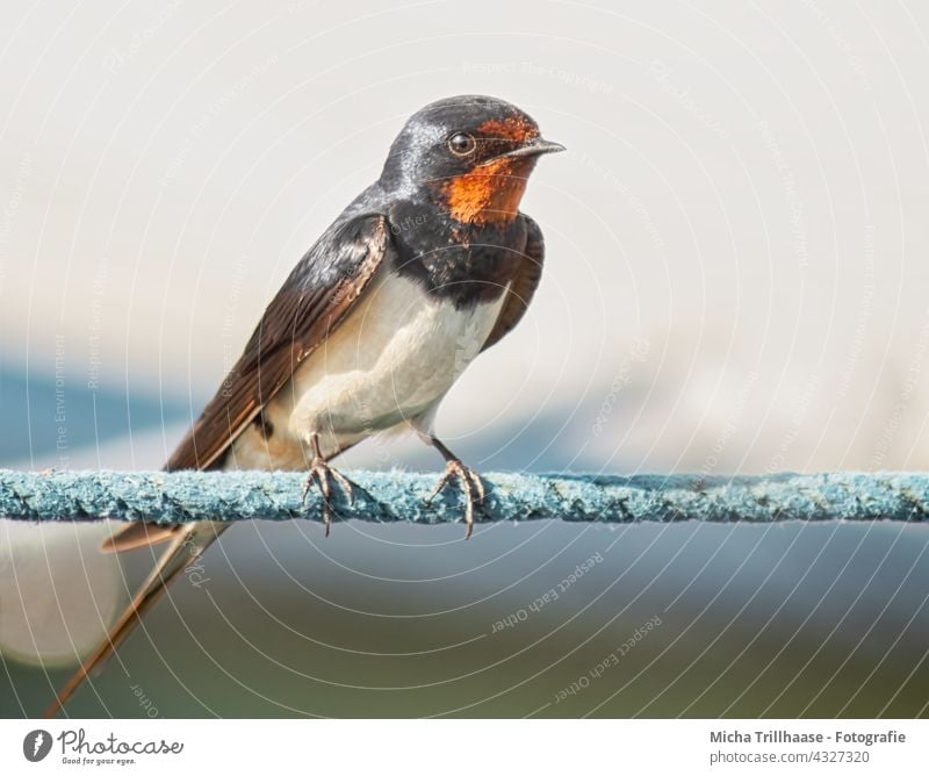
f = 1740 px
Question: What does the bird @ (369, 328) measure across? Give it in cm.
Answer: 5.1 cm or so.

Question: what depth is the bird @ (369, 328) at
Give it in cm.
Answer: Maybe 31.0 cm.

